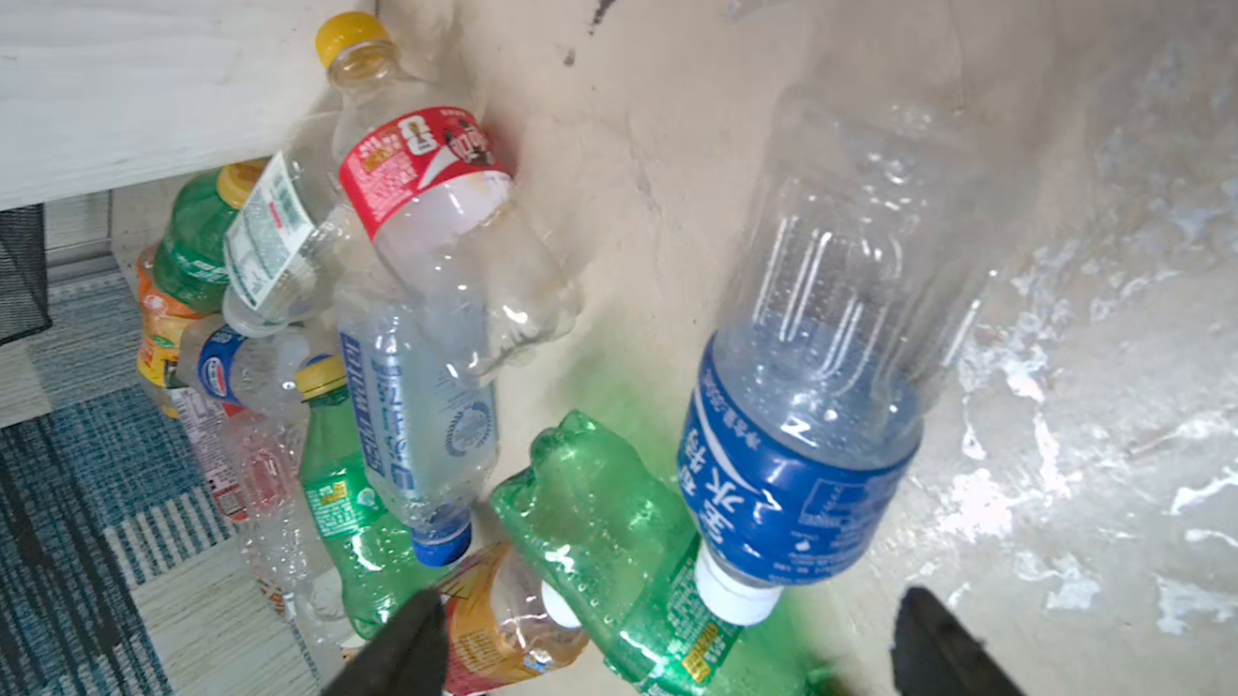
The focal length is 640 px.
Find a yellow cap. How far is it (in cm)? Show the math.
Location: (347, 30)
Endpoints: (316, 48), (378, 20)
Size in pixels = sqrt((378 - 316)^2 + (48 - 20)^2) = 68 px
Physical size ≈ 2.8 cm
Distance = focal length * physical size / size in pixels = 640 * 2.8 / 68 = 26.4 cm
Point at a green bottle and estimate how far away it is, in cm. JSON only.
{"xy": [597, 522], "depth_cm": 23.2}
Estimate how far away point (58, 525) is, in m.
0.664
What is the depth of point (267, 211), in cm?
30.4
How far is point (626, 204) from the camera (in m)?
0.252
